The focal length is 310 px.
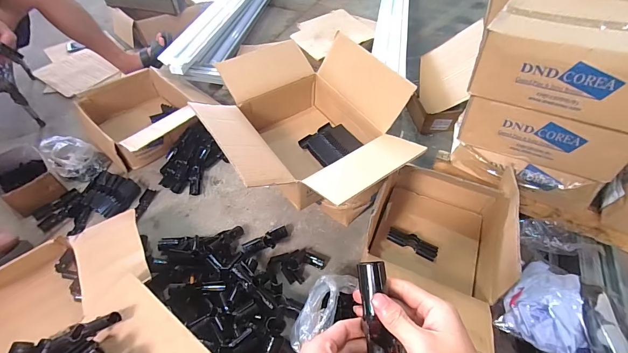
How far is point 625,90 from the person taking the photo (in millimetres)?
518

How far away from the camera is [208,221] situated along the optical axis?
934 millimetres

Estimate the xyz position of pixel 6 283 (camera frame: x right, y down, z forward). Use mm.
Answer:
(-714, 250, 729)

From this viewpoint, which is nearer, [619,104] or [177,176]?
[619,104]

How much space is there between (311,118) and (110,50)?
83.0 centimetres

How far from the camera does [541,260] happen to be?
0.805 meters

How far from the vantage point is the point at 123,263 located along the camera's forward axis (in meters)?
0.701

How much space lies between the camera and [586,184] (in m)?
0.676

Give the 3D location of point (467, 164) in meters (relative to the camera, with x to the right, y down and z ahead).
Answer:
(0.406, -0.032, 0.831)

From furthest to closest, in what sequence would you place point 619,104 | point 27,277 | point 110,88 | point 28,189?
1. point 110,88
2. point 28,189
3. point 27,277
4. point 619,104

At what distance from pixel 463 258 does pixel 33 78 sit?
181.0 centimetres

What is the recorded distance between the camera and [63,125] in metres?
1.206

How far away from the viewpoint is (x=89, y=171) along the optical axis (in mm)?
1032

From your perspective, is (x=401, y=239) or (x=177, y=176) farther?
(x=177, y=176)

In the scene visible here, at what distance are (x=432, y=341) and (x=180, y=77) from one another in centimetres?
121.1

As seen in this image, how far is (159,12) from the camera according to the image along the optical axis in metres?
1.495

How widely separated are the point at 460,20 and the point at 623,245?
4.784ft

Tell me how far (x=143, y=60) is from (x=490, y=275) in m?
1.405

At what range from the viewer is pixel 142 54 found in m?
1.262

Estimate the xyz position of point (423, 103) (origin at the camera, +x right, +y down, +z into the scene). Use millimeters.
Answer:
(398, -267, 1139)

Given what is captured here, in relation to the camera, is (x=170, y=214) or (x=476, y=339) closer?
(x=476, y=339)

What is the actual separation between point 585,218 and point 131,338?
41.64 inches

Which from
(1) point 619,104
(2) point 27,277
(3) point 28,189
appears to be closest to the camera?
(1) point 619,104
